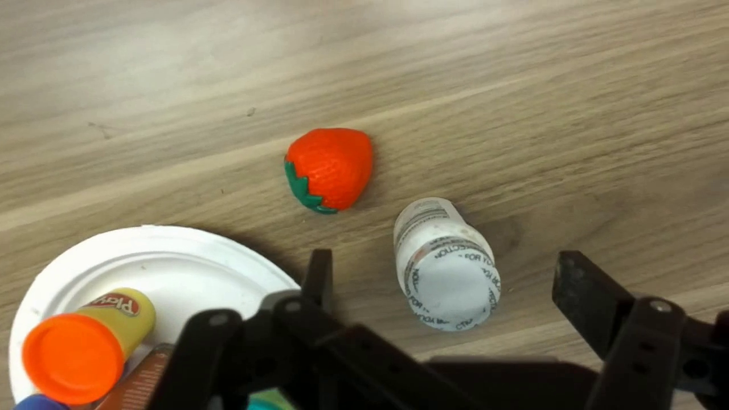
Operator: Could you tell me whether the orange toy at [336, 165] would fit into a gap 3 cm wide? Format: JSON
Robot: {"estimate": false}
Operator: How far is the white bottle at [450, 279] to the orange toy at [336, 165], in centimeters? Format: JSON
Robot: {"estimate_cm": 8.0}
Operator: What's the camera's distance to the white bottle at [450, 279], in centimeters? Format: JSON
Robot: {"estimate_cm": 17.4}
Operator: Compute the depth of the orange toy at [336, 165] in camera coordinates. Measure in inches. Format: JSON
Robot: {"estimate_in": 8.3}
